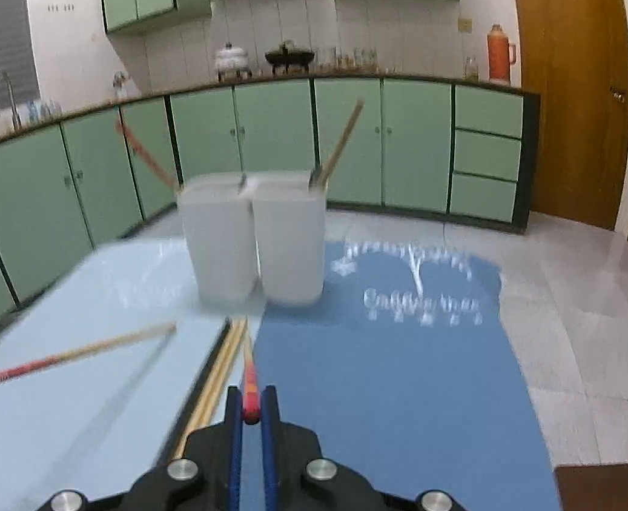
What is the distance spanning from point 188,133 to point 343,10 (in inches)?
51.65

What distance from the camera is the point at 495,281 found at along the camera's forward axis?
0.479m

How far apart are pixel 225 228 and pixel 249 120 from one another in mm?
1865

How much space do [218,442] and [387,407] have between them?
0.213 metres

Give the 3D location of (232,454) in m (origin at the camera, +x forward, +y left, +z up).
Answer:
(0.079, 0.019, -0.048)

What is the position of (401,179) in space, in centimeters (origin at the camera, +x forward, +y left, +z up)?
(195.7, -48.2, 41.5)

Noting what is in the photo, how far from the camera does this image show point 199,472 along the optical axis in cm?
6.9

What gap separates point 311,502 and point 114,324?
0.368 metres

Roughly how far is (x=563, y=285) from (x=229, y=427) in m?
1.757

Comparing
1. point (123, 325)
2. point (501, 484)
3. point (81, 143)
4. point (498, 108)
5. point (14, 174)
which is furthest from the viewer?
point (498, 108)

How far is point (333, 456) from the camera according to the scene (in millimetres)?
228

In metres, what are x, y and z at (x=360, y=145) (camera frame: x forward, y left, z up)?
(1.941, -0.263, 0.592)

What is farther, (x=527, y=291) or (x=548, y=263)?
(x=548, y=263)

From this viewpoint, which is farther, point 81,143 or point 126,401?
point 81,143

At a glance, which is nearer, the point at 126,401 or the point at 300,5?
the point at 126,401

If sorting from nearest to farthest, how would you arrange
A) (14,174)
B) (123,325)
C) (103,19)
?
(123,325)
(14,174)
(103,19)

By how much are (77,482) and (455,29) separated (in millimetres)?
2602

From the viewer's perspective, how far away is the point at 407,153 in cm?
188.3

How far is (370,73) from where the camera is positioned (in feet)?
5.710

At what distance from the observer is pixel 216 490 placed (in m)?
0.067

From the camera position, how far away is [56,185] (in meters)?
1.363

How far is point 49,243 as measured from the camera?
53.73 inches

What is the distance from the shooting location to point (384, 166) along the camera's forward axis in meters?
1.951
